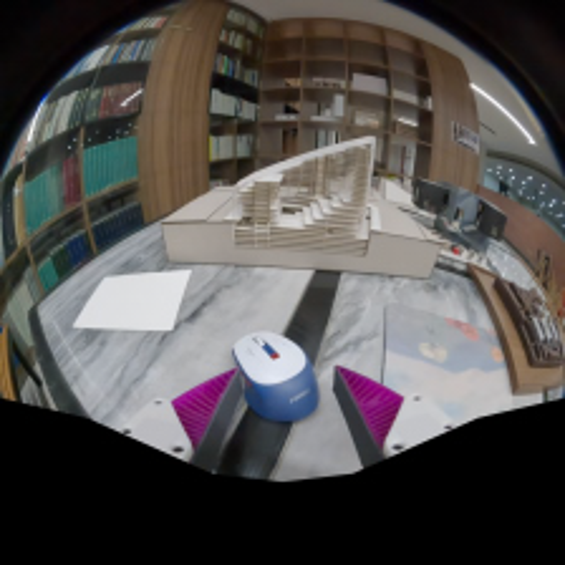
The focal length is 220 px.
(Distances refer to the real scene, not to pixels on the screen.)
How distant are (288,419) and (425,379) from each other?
0.554 feet

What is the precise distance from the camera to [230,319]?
0.285 metres

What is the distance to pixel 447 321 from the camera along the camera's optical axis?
288 millimetres

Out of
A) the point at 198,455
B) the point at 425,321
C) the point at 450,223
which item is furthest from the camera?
the point at 450,223

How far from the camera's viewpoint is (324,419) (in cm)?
17.6

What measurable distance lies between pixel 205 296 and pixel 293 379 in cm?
20.8

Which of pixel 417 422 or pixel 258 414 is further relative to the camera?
pixel 258 414

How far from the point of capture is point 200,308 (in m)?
0.296

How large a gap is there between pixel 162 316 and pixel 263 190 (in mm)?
239

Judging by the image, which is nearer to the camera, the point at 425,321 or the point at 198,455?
the point at 198,455

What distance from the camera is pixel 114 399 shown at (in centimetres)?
15.6

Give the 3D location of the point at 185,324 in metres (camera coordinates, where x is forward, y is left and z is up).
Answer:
(0.269, 0.129, -0.056)

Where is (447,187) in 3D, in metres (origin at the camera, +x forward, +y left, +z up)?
(0.506, -0.529, 0.302)

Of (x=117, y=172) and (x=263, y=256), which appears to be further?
(x=117, y=172)

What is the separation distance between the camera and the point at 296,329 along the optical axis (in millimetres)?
278

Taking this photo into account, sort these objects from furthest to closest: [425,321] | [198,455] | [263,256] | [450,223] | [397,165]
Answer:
[397,165] > [450,223] > [263,256] > [425,321] > [198,455]

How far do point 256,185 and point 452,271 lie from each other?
51.2cm

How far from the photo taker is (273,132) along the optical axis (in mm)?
2967

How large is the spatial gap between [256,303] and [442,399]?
0.284m

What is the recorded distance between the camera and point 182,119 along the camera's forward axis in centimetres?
128.6

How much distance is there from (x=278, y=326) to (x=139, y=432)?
0.226 metres

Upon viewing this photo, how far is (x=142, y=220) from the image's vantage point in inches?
50.60

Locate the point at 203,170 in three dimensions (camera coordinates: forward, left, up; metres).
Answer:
(1.759, 0.738, 1.031)
